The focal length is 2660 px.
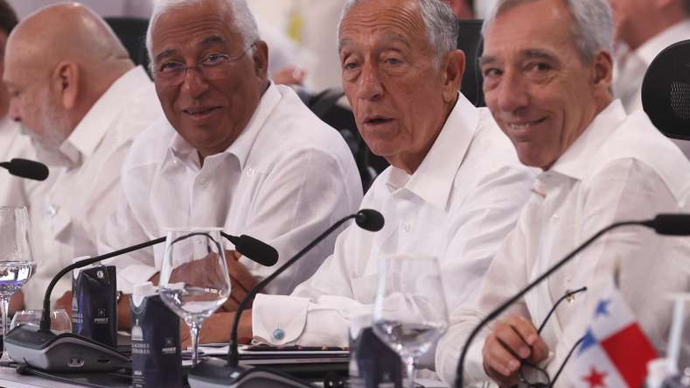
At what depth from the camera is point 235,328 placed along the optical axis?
13.5 feet

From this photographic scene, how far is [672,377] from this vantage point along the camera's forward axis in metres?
2.92

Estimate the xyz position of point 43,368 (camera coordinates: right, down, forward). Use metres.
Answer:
(-0.55, 0.32, 4.86)

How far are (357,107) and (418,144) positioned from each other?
18 centimetres

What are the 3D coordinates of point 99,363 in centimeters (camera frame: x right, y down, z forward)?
(-45, 31, 484)

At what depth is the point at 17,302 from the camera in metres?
7.76

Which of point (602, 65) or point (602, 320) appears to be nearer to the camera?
point (602, 320)

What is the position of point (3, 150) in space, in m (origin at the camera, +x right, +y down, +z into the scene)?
(-1.16, -0.15, 9.01)

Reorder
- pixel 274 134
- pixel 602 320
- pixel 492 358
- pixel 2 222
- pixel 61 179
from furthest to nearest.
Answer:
pixel 61 179 → pixel 274 134 → pixel 2 222 → pixel 492 358 → pixel 602 320

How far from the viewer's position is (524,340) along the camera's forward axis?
4.51 metres

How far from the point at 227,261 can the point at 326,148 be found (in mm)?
505

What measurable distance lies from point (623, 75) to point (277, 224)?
370cm

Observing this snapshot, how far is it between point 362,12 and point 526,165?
948mm

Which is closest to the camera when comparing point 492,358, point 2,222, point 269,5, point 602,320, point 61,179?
point 602,320

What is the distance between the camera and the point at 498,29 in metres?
4.99

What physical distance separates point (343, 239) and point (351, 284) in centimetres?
16

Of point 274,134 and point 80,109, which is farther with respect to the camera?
point 80,109

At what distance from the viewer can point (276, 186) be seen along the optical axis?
6491mm

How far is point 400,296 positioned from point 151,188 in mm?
3650

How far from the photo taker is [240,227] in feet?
21.8

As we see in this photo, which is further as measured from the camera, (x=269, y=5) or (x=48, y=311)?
(x=269, y=5)

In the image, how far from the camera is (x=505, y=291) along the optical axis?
4965 mm

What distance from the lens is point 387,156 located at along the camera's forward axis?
5884mm
